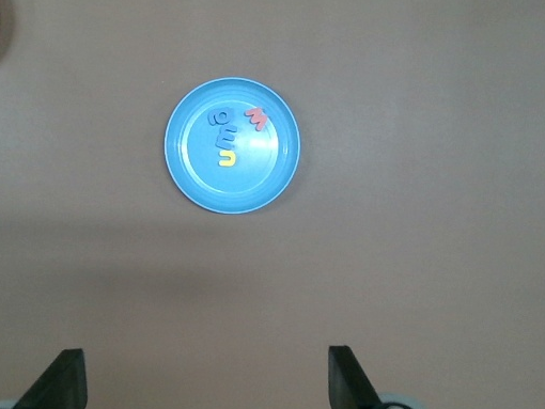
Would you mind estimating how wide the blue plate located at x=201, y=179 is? The blue plate located at x=201, y=179: about 20.0 centimetres.
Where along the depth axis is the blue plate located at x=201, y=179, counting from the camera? That's 62.3 centimetres.
